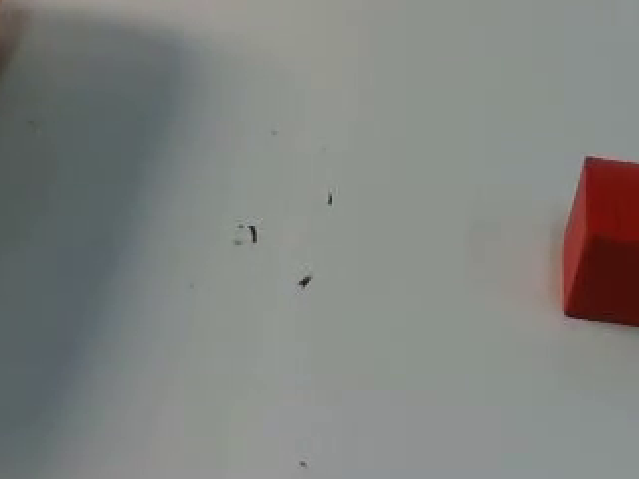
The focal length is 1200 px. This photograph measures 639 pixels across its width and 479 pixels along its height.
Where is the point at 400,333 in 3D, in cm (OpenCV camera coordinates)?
(3.4, 4.0, 50.6)

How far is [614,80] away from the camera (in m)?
0.638

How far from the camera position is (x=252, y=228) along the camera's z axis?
0.548 m

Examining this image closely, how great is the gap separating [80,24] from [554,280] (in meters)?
0.285

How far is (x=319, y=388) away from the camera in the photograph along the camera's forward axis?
0.483 meters

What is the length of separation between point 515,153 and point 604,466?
7.33 inches

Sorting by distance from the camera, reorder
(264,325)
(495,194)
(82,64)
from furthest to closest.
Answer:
1. (82,64)
2. (495,194)
3. (264,325)

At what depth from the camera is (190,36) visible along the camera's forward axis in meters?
0.646

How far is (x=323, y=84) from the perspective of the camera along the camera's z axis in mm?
624

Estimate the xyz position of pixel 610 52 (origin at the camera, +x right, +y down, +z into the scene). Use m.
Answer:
(0.157, -0.101, 0.655)

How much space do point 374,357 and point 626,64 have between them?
0.827ft

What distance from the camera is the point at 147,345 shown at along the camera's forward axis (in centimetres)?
49.6

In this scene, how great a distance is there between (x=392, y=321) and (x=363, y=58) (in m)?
0.183

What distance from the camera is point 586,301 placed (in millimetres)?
505

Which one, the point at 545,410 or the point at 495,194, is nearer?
the point at 545,410

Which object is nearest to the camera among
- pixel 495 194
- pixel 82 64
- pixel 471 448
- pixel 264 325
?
pixel 471 448

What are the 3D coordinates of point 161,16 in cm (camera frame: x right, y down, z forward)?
(-8.2, -11.6, 65.6)

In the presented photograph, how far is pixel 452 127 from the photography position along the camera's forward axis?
60.4cm

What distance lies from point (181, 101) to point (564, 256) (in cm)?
20.6

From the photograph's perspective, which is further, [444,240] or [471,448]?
[444,240]

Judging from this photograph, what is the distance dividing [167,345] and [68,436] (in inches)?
2.24

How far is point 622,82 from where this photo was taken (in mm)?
637

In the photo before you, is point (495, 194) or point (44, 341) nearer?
point (44, 341)
